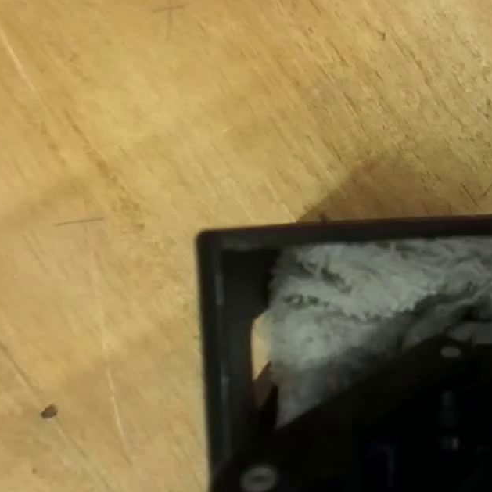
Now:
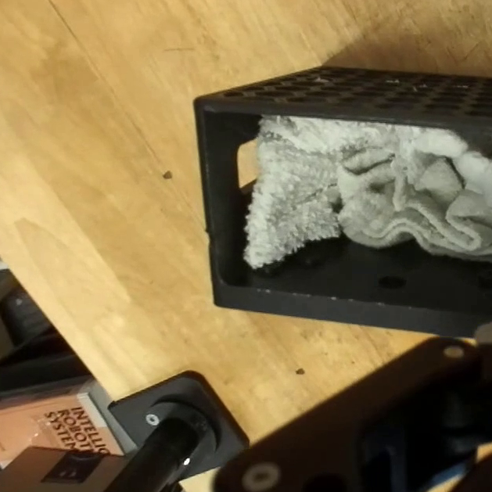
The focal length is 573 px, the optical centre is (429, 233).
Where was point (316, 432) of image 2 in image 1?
on the gripper
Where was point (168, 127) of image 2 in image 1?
[56, 335]
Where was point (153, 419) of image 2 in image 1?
out of view
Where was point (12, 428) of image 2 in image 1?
out of view
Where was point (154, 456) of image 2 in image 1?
out of view
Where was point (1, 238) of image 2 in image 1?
out of view
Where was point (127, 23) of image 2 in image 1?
out of view
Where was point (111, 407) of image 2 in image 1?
out of view
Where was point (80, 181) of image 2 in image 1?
out of view
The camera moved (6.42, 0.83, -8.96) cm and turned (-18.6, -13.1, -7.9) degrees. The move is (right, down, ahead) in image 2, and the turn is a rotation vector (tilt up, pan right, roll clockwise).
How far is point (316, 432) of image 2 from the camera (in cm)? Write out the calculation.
In image 1: it moves with the camera, so can't triangulate
Depth by eye ≈ 9.5 cm
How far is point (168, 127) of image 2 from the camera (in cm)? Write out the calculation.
In image 1: (56, 335)
Lens distortion: small
Corrected for the turn = (56, 335) rotated by (18.6, 13.1, 7.9) degrees = (222, 107)
Shift in x = 222 − 168 = 54 px
Pixels from centre = 222 − 429 = -207 px
Depth = (focal length × move right − pixels from centre × move ahead) ÷ shift = (573 × 6.42 − (-207) × (-8.96)) ÷ 54 = (3678.66 − 1854.72) ÷ 54 = 1823.94 ÷ 54 = 33.8 cm
